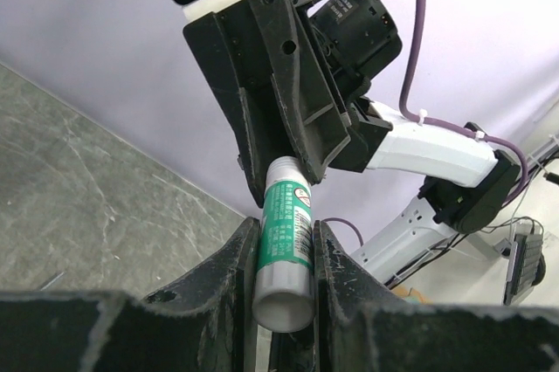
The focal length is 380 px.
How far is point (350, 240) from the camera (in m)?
0.946
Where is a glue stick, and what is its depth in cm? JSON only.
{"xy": [283, 290], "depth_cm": 8.0}
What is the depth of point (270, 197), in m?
0.148
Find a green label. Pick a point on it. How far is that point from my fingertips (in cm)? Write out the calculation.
Where the fingertips would meet: pixel (291, 225), depth ~ 14.9 cm
Green label: pixel (287, 217), depth ~ 13.1 cm
Ahead = object depth - fingertip depth = 13.1 - 14.9 = -1.8 cm
Right of the fingertips ~ 0.0 cm
Down from the fingertips ~ -0.5 cm
Distance = sqrt(ahead**2 + right**2 + down**2) = sqrt((-1.8)**2 + 0.0**2 + (-0.5)**2) = 1.9 cm
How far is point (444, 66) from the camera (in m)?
0.767
